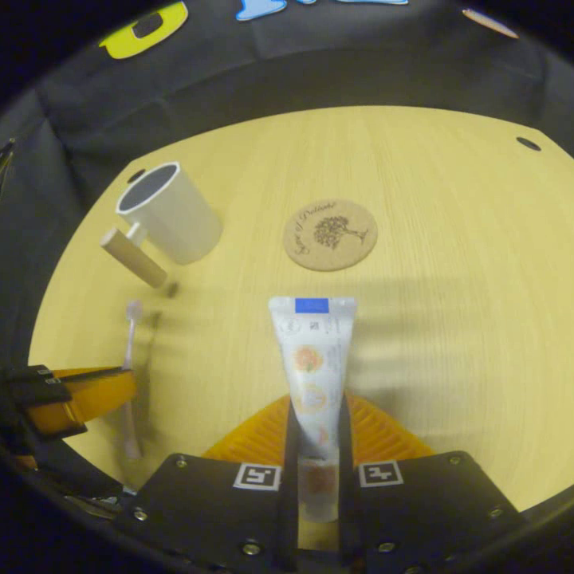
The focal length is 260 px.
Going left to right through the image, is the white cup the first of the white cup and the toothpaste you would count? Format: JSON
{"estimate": "yes"}

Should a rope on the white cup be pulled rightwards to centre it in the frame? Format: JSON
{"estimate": "yes"}

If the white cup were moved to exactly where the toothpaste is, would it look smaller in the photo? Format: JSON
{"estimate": "no"}

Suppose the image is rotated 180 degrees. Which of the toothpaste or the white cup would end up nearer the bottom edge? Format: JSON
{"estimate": "the white cup"}

